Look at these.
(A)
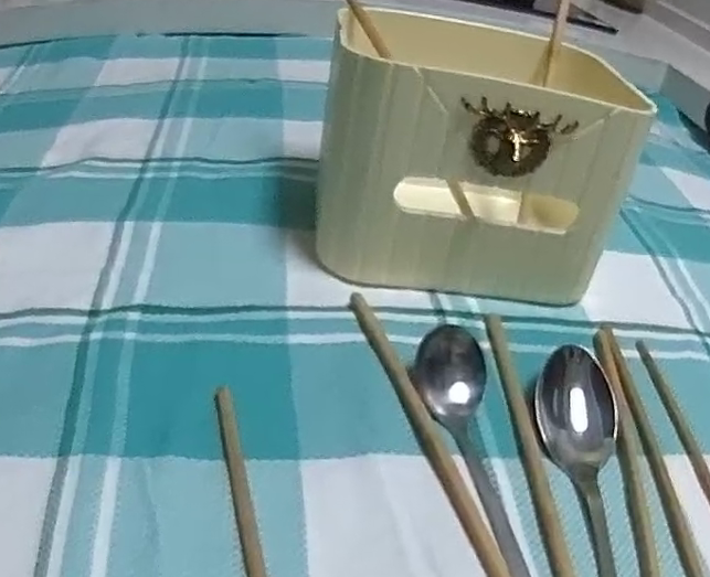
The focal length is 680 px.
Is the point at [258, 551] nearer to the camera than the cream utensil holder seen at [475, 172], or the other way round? The point at [258, 551].
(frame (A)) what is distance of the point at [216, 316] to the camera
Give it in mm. About 325 millimeters.
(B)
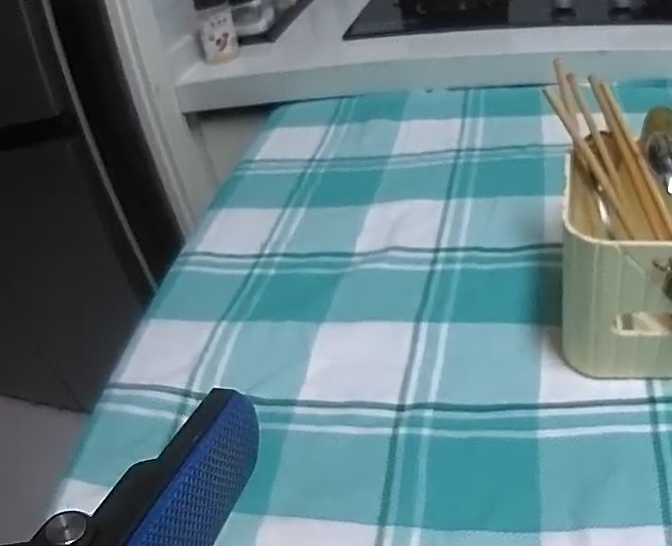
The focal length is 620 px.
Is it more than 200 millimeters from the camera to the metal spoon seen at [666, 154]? Yes.
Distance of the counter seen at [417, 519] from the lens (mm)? About 356 millimeters.
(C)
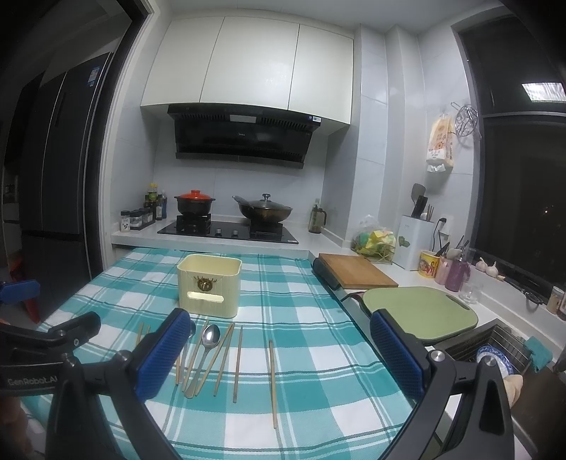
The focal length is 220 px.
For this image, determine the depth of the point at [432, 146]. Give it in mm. About 785 millimeters.
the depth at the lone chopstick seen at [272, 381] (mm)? About 342 millimeters.
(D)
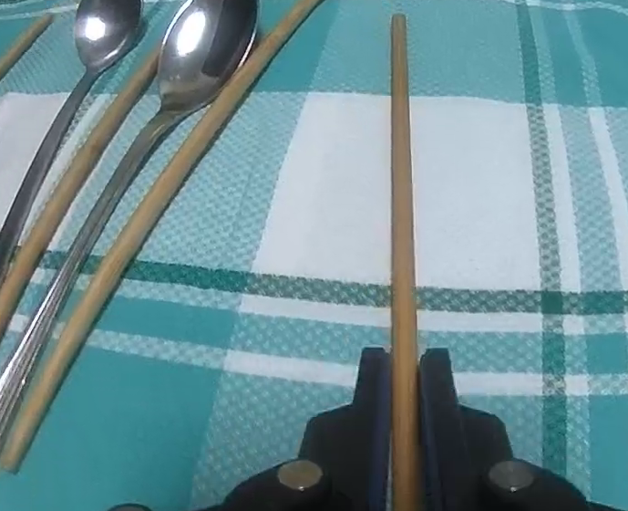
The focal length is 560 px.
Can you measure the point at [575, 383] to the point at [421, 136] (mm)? About 89 millimeters.
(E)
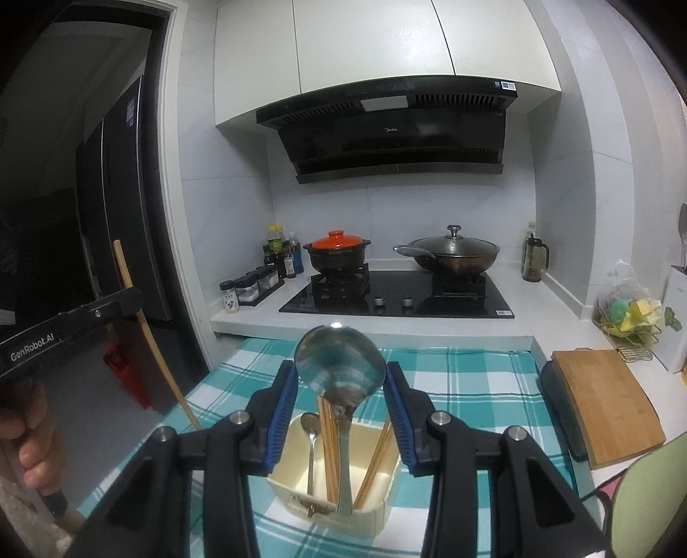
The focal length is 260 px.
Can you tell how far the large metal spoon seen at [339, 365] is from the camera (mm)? About 97 millimeters.
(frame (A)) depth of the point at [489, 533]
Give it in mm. About 234 millimeters.
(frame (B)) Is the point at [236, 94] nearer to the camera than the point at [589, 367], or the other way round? The point at [589, 367].
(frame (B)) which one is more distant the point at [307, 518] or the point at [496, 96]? The point at [496, 96].
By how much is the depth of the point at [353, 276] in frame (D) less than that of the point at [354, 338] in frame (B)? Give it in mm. 342 millimeters.
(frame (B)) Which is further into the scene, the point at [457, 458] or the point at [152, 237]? The point at [152, 237].
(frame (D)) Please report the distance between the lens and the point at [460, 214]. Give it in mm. About 150 millimeters.
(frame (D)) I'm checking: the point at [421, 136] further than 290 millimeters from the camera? No.
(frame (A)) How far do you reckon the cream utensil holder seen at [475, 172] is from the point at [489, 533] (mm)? About 171 millimeters.
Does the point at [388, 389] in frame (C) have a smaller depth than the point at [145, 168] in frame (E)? Yes.
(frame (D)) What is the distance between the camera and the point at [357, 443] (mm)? About 87 millimeters.
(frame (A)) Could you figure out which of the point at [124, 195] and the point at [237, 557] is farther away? The point at [124, 195].
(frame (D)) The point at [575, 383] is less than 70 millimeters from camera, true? No.
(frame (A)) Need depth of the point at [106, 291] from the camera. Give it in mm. About 330 millimeters.
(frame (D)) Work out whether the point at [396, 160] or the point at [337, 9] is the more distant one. The point at [337, 9].
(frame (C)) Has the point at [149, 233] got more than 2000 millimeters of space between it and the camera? No.
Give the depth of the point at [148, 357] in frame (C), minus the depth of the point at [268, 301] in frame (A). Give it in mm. -270 millimeters.
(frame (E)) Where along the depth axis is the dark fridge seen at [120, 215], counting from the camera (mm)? About 786 millimeters.
